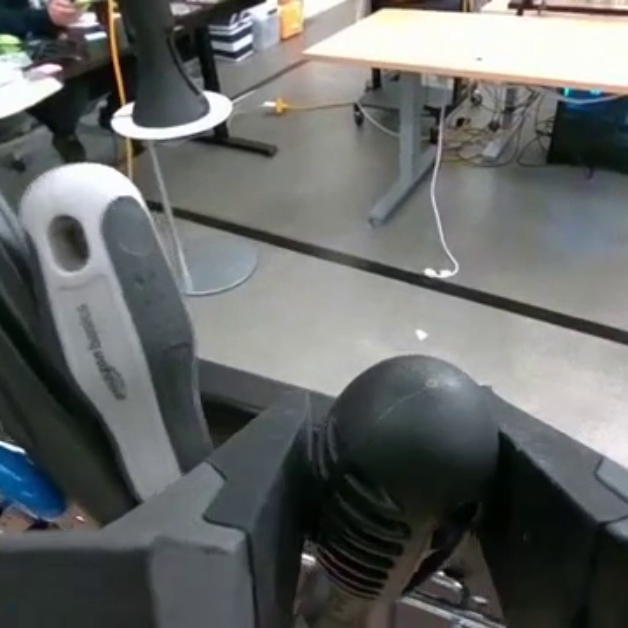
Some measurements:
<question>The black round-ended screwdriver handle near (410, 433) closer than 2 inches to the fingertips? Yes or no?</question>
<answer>Yes</answer>
